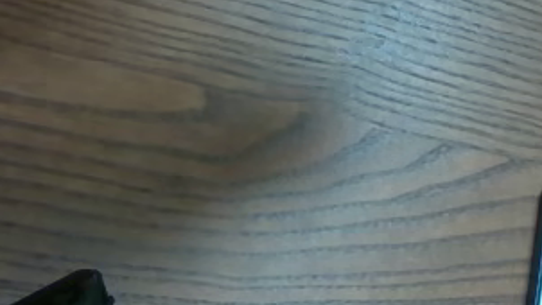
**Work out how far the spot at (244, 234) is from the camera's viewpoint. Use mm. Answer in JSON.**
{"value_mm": 238}

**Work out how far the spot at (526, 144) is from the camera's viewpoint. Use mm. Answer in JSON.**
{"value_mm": 240}

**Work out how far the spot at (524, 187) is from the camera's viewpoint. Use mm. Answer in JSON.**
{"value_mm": 245}

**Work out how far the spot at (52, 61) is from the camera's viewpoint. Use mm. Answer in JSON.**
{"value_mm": 219}

